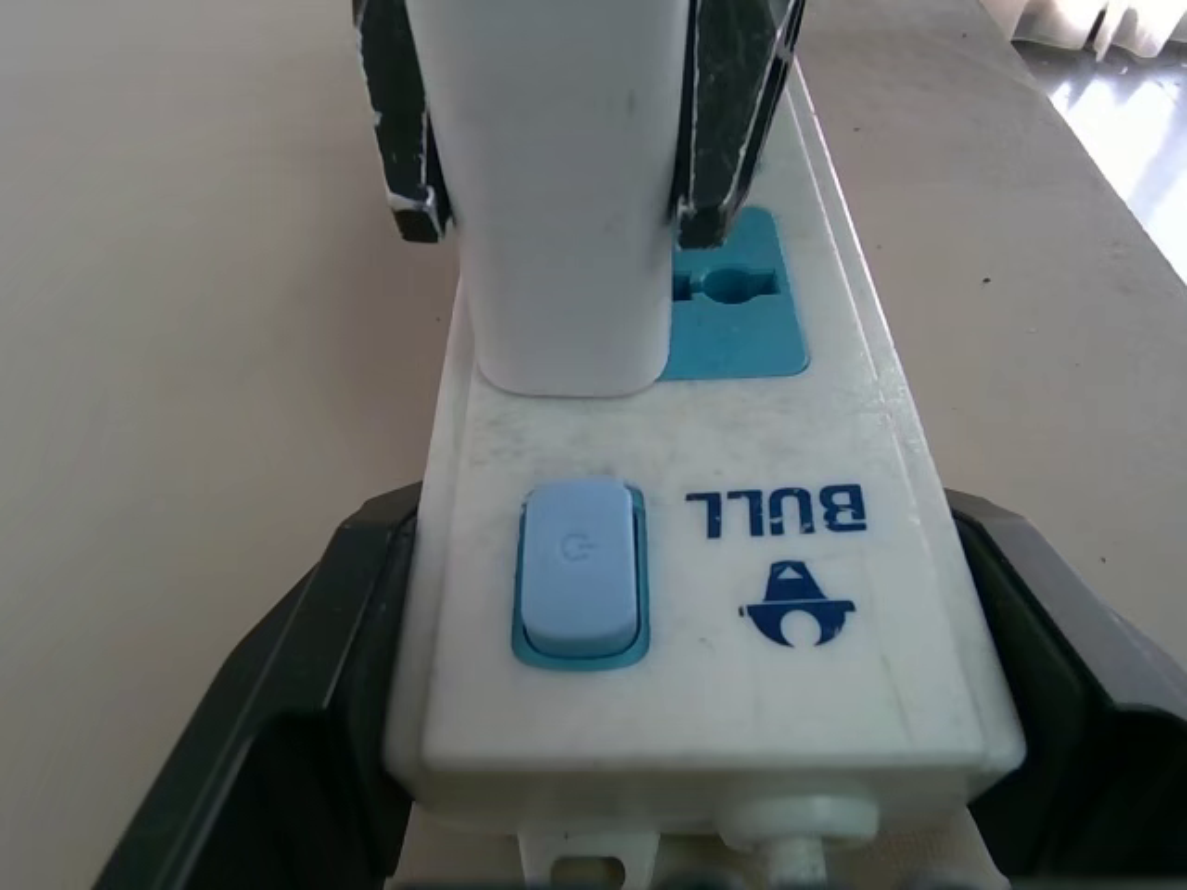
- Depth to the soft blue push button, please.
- 7.3 cm.
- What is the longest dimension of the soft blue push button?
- 2.0 cm.
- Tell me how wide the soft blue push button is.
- 1.3 cm.
